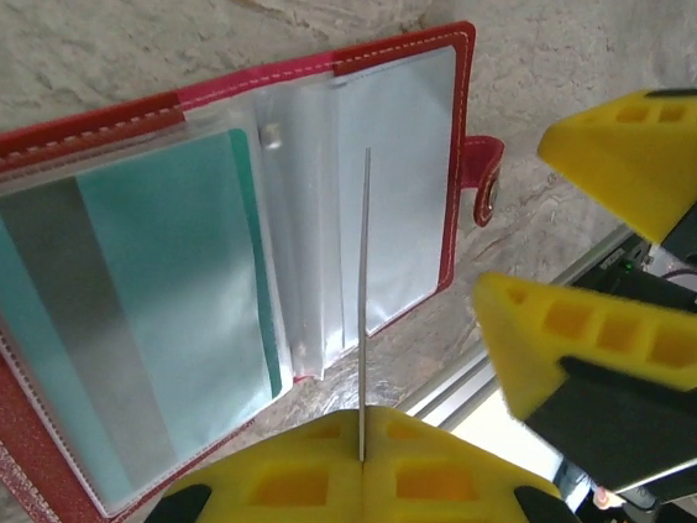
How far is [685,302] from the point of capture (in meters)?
0.356

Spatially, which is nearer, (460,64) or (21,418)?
(21,418)

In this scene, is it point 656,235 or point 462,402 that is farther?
point 462,402

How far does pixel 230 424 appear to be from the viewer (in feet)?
0.496

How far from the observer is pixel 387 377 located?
21.8cm

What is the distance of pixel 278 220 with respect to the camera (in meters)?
0.129

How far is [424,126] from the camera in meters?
0.154

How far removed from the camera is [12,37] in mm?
79

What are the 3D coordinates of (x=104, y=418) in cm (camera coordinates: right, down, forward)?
(-6.0, 3.8, 11.9)

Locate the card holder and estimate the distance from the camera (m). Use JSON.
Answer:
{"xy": [78, 135], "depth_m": 0.088}

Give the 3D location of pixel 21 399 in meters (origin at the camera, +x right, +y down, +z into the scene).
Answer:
(-0.068, 0.029, 0.101)

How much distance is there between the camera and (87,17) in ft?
0.278

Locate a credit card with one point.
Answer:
[363, 303]

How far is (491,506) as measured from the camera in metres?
0.058

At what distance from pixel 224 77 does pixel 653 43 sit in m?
0.284

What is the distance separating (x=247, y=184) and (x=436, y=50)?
0.074 m

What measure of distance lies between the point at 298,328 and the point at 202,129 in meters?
0.072

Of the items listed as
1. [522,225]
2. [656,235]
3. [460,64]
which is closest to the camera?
[460,64]

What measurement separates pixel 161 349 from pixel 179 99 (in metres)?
0.060
